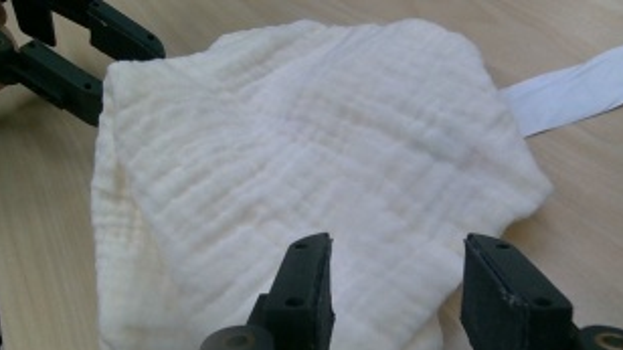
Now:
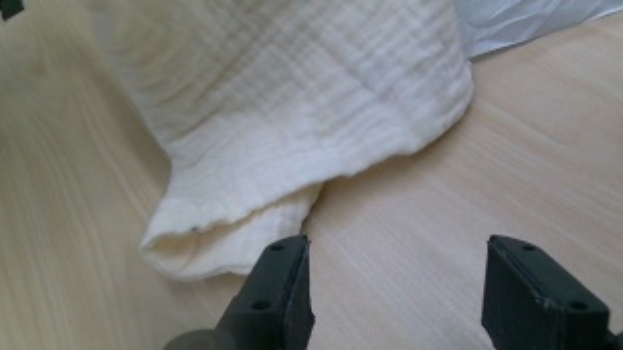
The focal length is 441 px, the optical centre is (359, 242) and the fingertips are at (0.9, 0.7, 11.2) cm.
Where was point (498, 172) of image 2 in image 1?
[538, 172]
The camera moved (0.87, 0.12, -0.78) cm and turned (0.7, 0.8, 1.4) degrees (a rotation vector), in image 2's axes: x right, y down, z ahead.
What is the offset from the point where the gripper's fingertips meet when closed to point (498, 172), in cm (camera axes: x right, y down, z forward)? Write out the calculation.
Match in image 1: (538, 172)
Lens distortion: small
With the camera's turn undone = (538, 172) rotated by (-0.7, -0.8, -1.4) degrees = (529, 174)
Disparity in x = 529 - 498 = 31 px
Pixels from centre = 529 - 359 = 170 px
Depth = (focal length * move right - pixels from centre * move ahead) / disparity = (441 * 0.87 - 170 * (-0.78)) / 31 = (383.67 - (-132.6)) / 31 = 516.27 / 31 = 16.7 cm
Right of the camera = (x - centre x) * depth / focal length = (498 - 359) * 16.7 / 441 = 5.3 cm
Down from the camera = (y - centre y) * depth / focal length = (172 - 242) * 16.7 / 441 = -2.7 cm
From the fingertips = (right, down, depth) - fingertips = (5.3, -2.7, 16.7) - (0.9, 0.7, 11.2) = (4.4, -3.4, 5.5) cm
Would the fingertips close on that exact spot? no
